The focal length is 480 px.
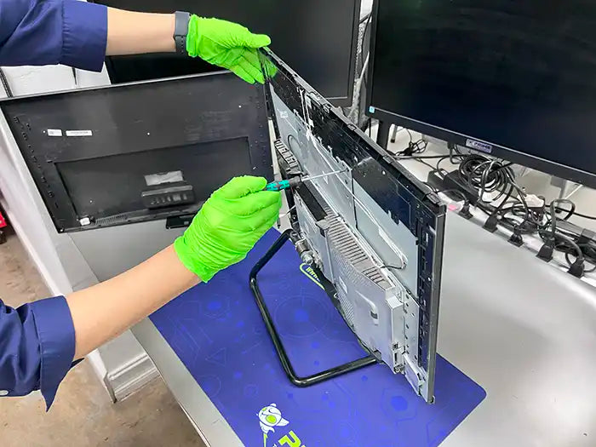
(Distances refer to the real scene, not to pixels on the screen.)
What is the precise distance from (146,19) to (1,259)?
5.63 feet

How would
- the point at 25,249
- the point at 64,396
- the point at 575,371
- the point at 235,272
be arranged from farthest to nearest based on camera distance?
1. the point at 25,249
2. the point at 64,396
3. the point at 235,272
4. the point at 575,371

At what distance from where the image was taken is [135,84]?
829 mm

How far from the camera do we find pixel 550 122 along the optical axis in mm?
803

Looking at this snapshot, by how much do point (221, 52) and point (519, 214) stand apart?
73 centimetres

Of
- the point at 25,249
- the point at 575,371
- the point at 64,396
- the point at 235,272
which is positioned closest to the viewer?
the point at 575,371

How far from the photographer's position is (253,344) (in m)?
0.91

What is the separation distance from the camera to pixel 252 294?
1.01m

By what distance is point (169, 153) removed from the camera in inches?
36.9

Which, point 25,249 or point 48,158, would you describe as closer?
point 48,158

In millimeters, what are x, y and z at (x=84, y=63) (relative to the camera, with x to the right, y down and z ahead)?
(-397, -298, 885)

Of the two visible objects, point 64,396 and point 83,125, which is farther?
point 64,396

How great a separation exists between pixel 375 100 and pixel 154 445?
1.22 metres

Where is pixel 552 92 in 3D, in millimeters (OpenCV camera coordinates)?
(417, -215, 779)

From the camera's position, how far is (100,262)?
1.10 m

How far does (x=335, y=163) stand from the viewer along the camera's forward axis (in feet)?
2.08

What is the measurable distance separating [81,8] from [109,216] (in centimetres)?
39

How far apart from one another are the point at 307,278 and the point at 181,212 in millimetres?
306

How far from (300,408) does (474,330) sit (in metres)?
0.36

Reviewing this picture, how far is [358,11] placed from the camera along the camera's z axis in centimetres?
93

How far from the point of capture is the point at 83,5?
85 centimetres

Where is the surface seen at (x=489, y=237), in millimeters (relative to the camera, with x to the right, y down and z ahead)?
(422, 30, 1050)

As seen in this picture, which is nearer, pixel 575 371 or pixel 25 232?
pixel 575 371
